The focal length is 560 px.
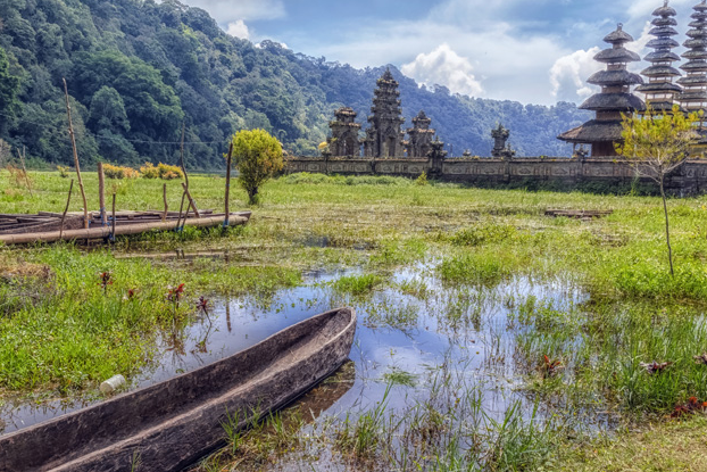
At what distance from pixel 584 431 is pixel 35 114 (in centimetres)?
6271

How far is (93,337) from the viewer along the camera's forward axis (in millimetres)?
5723

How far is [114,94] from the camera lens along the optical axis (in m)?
60.7

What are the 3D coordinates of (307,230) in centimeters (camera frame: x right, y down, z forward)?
(-125, -14, 1474)

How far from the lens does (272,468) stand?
12.6 feet

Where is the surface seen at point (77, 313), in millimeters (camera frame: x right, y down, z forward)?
(-3276, 918, 6342)

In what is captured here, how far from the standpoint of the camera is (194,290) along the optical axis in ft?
26.8

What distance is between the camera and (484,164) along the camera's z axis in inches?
1245

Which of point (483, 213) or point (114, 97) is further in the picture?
point (114, 97)

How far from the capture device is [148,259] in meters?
9.93

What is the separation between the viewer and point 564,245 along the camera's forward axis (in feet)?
41.6

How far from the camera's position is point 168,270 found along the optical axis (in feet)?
30.1

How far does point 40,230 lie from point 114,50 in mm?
67613

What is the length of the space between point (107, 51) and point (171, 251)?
65.9 metres

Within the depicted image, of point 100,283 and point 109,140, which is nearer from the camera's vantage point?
point 100,283

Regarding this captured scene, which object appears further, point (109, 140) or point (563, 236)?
point (109, 140)

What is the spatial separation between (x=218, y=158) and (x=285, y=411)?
71.0m

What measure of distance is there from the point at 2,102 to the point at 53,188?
122 feet

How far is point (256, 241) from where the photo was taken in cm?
1250

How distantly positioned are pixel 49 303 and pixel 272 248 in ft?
18.5

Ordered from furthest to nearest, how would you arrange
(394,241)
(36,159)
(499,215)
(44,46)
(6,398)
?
(44,46) → (36,159) → (499,215) → (394,241) → (6,398)

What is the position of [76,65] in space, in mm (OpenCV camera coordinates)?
(-33281, -20475, 64800)

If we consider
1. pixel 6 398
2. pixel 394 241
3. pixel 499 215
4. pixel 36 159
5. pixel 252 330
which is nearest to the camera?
pixel 6 398
